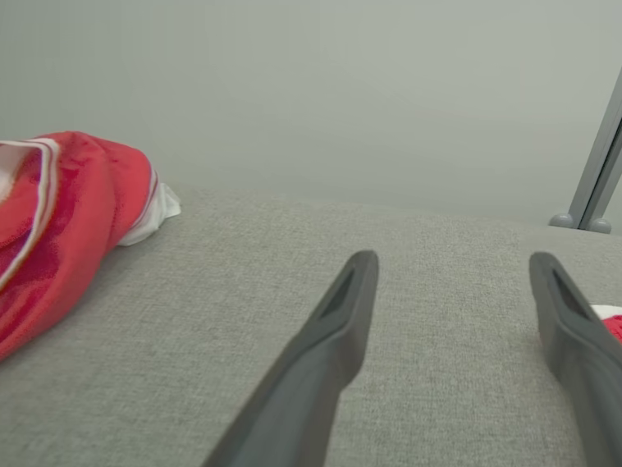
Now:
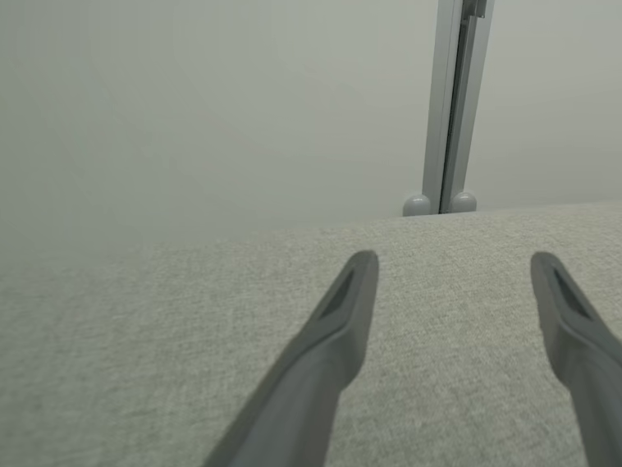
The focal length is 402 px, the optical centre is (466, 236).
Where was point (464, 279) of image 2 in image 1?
[616, 262]
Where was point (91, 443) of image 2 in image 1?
[454, 277]
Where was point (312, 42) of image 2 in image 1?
[523, 89]
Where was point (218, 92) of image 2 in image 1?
[453, 113]
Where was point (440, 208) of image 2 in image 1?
[579, 226]
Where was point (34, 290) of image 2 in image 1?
[394, 212]
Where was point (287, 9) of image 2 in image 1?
[514, 65]
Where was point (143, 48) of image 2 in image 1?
[418, 78]
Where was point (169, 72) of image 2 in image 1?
[428, 96]
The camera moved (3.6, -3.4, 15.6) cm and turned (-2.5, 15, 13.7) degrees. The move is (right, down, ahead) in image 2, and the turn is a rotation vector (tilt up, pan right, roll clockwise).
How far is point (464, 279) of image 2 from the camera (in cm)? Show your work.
Same point in image 1: (616, 262)
Lens distortion: small
Corrected for the turn = (616, 262) rotated by (2.5, -15, -13.7) degrees = (505, 221)
Shift in y = 221 - 279 = -58 px
Pixels from centre = 221 - 236 = -15 px
Depth = (focal length · move down - pixels from centre · move ahead) / shift = (402 · (-3.4) - (-15) · 15.6) / (-58) = (-1366.8 - (-234)) / (-58) = -1132.8 / (-58) = 19.5 cm
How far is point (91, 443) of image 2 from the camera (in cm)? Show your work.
Same point in image 1: (454, 277)
Lens distortion: too large to triangulate
Depth by eye ≈ 11.1 cm
